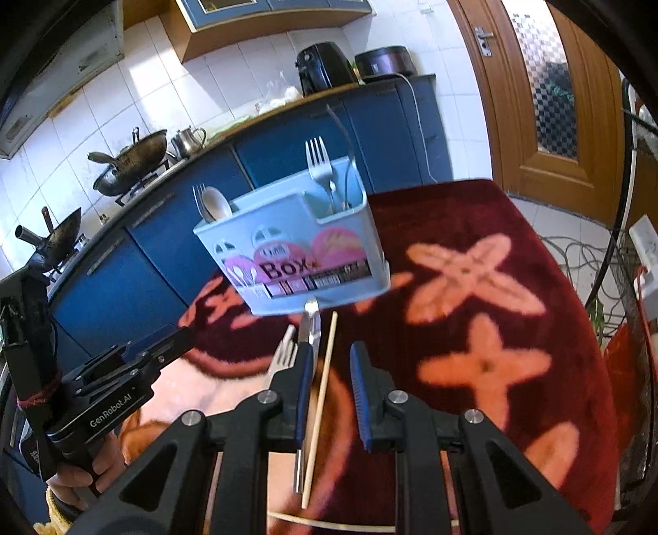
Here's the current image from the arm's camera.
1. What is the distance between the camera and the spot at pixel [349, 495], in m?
about 0.132m
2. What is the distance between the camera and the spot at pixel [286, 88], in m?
about 0.852m
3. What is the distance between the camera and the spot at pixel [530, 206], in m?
about 1.066m
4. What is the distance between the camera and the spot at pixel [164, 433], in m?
about 0.055m
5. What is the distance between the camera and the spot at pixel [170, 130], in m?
about 0.811m
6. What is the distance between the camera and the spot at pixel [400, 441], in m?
about 0.065m
